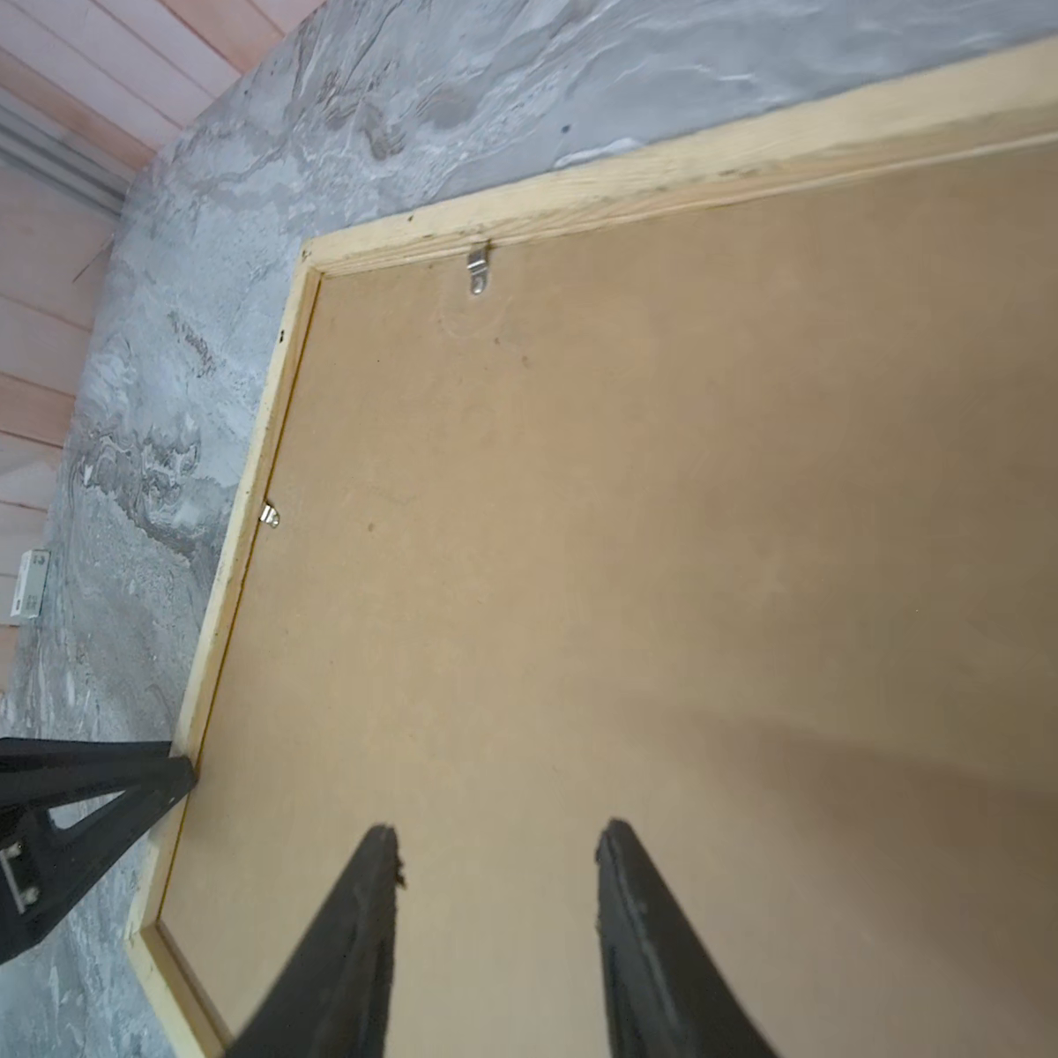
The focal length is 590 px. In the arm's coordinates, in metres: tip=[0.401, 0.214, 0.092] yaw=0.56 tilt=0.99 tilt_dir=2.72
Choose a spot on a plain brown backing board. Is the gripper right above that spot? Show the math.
Plain brown backing board: pixel (789, 550)
Spot straight below the gripper: (666, 807)
Error right in the image ≈ 0.036 m
Error up in the image ≈ 0.054 m
Image right, in the arm's axes = (cos(yaw), sin(yaw)) = (cos(0.56), sin(0.56)) = (0.847, 0.531)
Image up, in the arm's axes = (-sin(yaw), cos(yaw)) = (-0.531, 0.847)
Move = error right · image right + error up · image up = 0.036 · (0.847, 0.531) + 0.054 · (-0.531, 0.847) = (0.002, 0.065) m
New position = tip + move = (0.401, 0.214) + (0.002, 0.065) = (0.403, 0.279) m
Length of the move = √(0.002² + 0.065²) = 0.065 m
Lined up (within 0.02 m)? 0.065 ≥ 0.02, so no
